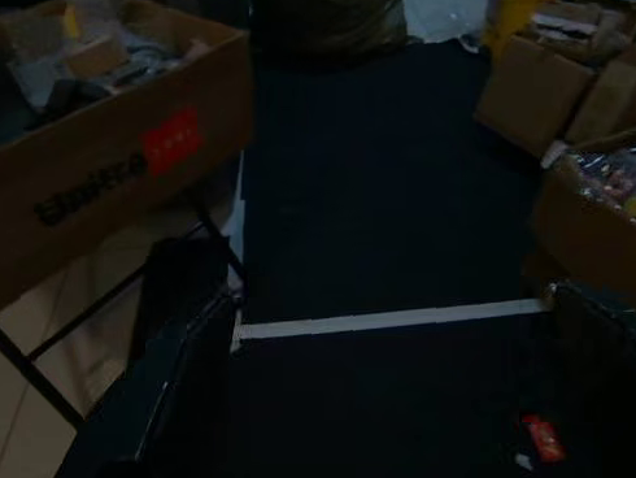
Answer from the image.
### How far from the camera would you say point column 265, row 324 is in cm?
Its depth is about 106.7 cm.

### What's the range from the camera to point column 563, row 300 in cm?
10.6 cm, roughly.

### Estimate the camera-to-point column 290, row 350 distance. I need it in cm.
Close to 102.0 cm.

